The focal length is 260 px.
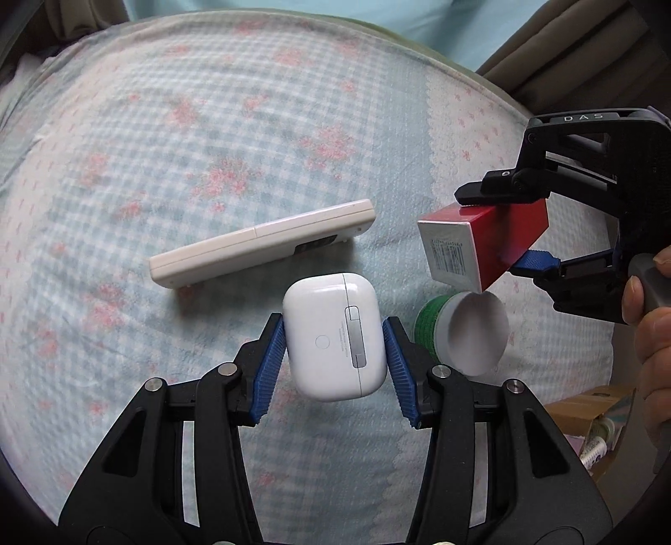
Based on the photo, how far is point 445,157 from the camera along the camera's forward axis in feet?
0.94

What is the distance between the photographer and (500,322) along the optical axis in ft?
0.63

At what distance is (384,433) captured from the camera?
19.5 centimetres

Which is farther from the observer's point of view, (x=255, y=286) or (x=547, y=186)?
(x=255, y=286)

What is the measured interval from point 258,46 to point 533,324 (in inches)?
21.57

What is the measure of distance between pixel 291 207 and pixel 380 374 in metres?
0.17

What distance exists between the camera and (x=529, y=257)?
14.8 centimetres

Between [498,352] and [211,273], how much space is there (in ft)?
0.80

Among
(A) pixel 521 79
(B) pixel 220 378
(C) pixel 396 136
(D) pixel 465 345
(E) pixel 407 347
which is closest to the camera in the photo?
(B) pixel 220 378

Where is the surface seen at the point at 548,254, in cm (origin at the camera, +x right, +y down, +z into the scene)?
(15.6, -0.4, 14.0)

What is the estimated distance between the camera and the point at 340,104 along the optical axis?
27.1 centimetres

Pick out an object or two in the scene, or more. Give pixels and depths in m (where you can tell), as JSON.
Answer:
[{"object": "cream remote control", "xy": [262, 243], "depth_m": 0.161}, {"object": "cardboard box", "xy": [595, 423]}, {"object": "white earbud case", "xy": [333, 335], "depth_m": 0.104}, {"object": "bed", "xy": [167, 125], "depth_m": 0.216}, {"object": "green-and-white jar", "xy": [461, 331], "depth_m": 0.181}, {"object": "red box", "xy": [482, 247], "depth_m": 0.134}]

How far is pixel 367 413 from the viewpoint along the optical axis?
0.646 ft

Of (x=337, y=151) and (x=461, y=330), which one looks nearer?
(x=461, y=330)

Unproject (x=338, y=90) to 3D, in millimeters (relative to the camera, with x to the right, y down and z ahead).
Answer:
(4, -215, 277)

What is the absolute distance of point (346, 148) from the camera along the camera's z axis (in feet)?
0.84

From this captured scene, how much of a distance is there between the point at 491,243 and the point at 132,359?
0.941ft

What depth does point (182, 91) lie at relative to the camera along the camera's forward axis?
229mm
